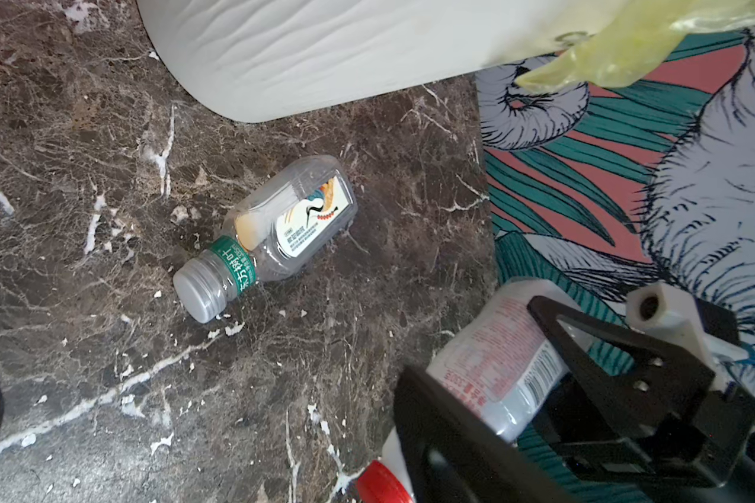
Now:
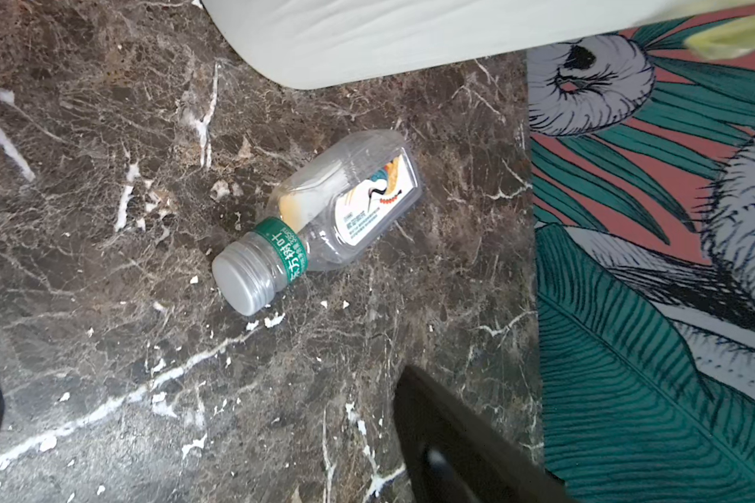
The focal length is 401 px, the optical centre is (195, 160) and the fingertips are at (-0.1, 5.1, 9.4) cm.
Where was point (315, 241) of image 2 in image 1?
[262, 254]
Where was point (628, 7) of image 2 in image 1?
[465, 57]
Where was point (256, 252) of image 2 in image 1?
[209, 266]
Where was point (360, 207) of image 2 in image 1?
[299, 223]
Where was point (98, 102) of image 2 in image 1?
[67, 144]
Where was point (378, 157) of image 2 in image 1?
[319, 178]
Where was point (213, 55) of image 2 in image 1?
[170, 98]
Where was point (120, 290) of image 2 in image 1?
[90, 304]
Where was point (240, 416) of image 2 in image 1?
[204, 416]
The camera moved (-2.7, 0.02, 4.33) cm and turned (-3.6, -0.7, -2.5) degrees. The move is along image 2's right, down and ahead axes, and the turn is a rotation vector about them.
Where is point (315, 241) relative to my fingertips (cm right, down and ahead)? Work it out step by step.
Match in image 1: (262, 254)
Lens distortion: small
Without the rotation = (262, 254) rotated by (3.6, 0.7, 2.5) degrees = (263, 231)
Shift in x = 263 − 315 = -52 px
Pixels from centre = 263 − 195 = 68 px
Depth = (focal length × move right − pixels from centre × move ahead) / shift = (401 × (-2.7) − 68 × 4.33) / (-52) = (-1082.7 − 294.44) / (-52) = -1377.14 / (-52) = 26.5 cm
Right of the camera ≈ 8.0 cm
Down from the camera ≈ 5.0 cm
From the fingertips = (right, down, depth) − fingertips = (8.0, 5.0, 26.5) − (-0.1, 5.1, 9.4) = (8.1, -0.1, 17.1) cm
Between the fingers? no
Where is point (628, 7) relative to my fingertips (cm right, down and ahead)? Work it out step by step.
Match in image 1: (465, 57)
Lens distortion: small
Without the rotation = (465, 57) rotated by (3.6, 0.7, 2.5) degrees = (482, 41)
Shift in x = 482 − 628 = -146 px
Pixels from centre = 482 − 195 = 287 px
Depth = (focal length × move right − pixels from centre × move ahead) / shift = (401 × (-2.7) − 287 × 4.33) / (-146) = (-1082.7 − 1242.71) / (-146) = -2325.41 / (-146) = 15.9 cm
Right of the camera ≈ 17.3 cm
Down from the camera ≈ -5.6 cm
From the fingertips = (right, down, depth) − fingertips = (17.3, -5.6, 15.9) − (-0.1, 5.1, 9.4) = (17.4, -10.7, 6.5) cm
Between the fingers? no
